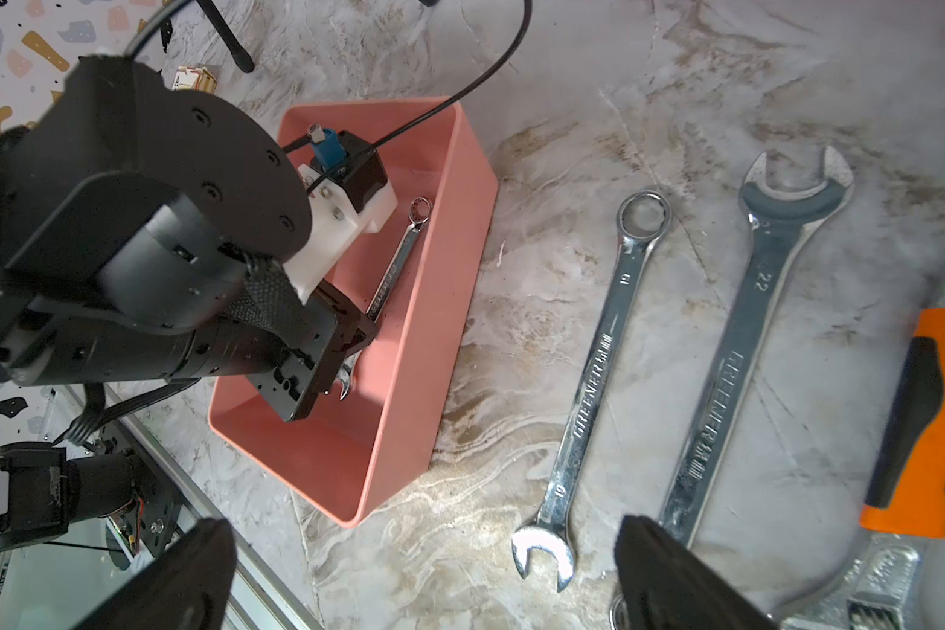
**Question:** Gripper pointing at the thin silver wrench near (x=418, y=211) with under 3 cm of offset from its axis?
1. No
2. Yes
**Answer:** 2

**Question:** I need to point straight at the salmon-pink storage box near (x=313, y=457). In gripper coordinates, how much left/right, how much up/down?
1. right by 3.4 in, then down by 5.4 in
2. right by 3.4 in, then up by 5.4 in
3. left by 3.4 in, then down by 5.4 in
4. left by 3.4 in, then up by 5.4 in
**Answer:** 3

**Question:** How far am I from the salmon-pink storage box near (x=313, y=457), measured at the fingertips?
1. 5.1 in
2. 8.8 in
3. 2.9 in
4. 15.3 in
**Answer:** 2

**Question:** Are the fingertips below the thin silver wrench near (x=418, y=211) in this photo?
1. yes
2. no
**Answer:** 1

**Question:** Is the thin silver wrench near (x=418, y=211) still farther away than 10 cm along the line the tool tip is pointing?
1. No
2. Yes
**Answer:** 2

